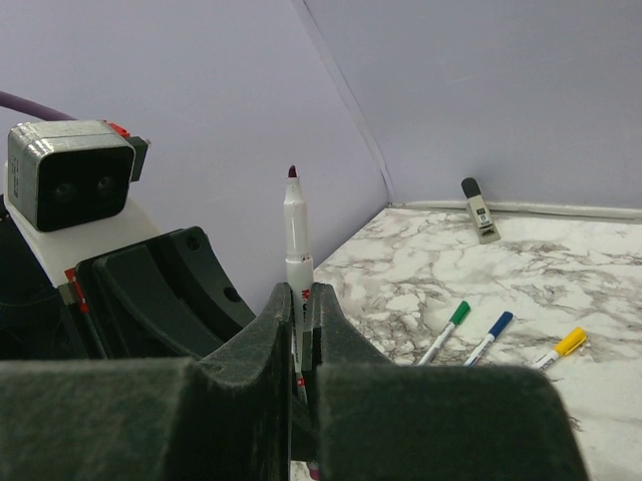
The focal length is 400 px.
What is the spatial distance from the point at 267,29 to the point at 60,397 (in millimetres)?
836

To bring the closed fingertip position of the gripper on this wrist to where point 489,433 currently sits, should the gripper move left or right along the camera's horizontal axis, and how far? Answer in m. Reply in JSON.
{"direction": "right", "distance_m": 0.020}

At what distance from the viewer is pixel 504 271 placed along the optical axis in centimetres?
57.7

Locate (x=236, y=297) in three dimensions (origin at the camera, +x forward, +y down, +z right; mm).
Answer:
(196, 27, -43)

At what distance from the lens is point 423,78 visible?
0.696m

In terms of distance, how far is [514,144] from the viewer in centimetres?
64.7

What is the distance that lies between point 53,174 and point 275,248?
0.659m

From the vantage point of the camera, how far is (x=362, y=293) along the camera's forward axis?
687 mm

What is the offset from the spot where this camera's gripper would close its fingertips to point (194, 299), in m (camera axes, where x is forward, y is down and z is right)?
(0.039, 0.009, -0.055)

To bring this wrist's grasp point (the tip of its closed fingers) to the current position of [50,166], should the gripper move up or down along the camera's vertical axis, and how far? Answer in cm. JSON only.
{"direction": "up", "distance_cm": 4.7}

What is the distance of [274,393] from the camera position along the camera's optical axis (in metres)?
0.061

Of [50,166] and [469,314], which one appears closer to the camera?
[50,166]

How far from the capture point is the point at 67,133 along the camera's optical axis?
0.162m

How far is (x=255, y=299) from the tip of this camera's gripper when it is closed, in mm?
670

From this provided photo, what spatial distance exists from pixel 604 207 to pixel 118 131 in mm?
665

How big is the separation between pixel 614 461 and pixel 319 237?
0.630 m

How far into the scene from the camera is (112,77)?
0.607 m

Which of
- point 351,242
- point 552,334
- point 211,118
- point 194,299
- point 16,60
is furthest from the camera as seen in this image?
point 351,242

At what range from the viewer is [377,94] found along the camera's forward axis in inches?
31.50

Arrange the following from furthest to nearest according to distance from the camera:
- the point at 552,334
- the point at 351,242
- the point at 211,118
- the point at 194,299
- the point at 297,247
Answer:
the point at 351,242, the point at 211,118, the point at 552,334, the point at 194,299, the point at 297,247

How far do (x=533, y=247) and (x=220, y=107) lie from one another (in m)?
0.575

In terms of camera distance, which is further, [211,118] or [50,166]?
[211,118]

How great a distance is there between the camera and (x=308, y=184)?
838 millimetres

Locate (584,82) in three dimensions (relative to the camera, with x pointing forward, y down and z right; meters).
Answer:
(0.518, -0.212, 0.347)

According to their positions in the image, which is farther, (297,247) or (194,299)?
(194,299)

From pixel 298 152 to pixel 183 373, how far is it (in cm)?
80.7

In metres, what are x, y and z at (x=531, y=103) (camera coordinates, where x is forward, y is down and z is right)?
(0.585, -0.208, 0.312)
